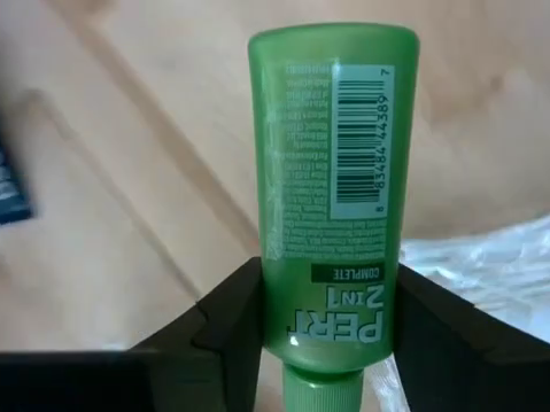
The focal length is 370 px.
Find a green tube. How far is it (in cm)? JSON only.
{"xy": [328, 183], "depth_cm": 7.4}
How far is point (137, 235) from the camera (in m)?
0.182
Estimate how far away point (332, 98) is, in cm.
7.1
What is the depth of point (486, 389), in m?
0.056
